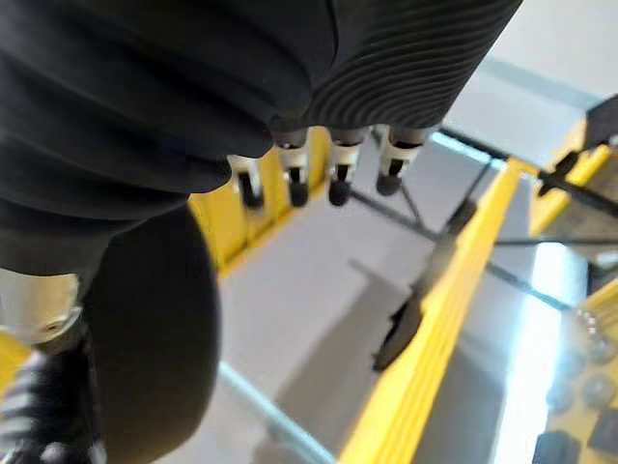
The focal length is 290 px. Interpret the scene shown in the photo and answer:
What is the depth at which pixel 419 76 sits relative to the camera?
77 millimetres

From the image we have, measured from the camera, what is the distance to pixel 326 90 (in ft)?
0.268

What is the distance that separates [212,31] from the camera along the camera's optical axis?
4.8 centimetres

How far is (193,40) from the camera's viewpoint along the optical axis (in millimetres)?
47

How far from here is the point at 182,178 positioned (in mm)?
70

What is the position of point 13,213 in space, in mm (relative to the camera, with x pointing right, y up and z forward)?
(-72, 7, 72)

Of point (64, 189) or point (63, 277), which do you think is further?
point (63, 277)

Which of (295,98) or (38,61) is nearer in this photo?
(38,61)

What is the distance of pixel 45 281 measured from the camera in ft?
0.313

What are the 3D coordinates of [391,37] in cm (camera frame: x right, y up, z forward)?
(2.0, 4.5, 6.4)

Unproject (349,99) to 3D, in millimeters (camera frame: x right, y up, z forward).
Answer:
(13, 42, 85)

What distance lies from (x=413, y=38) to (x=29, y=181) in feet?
0.288

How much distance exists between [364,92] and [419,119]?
0.087 ft

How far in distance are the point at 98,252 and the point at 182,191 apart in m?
0.043

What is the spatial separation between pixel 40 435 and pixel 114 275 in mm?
117

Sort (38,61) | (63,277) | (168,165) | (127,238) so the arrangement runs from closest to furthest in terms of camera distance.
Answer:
(38,61) < (168,165) < (63,277) < (127,238)

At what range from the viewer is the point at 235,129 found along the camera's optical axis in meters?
0.065

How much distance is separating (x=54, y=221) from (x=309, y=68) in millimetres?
72

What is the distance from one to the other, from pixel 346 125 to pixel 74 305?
0.145 meters

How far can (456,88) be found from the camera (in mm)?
91

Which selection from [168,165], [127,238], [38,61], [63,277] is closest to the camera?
[38,61]

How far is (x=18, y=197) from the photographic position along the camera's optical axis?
0.063 m

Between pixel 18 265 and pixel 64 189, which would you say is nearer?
pixel 64 189
